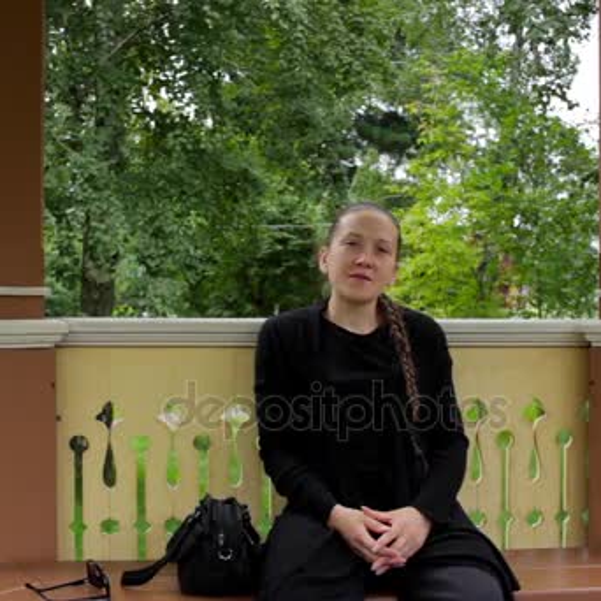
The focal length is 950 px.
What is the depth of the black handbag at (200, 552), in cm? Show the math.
Opposite edges: (121, 573), (259, 573)
Physical size ≈ 35.7 cm
Size in the image = 259 - 121 = 138 px
Distance from the camera = focal length · physical size / size in the image = 950 · 35.7 / 138 = 245.8 cm
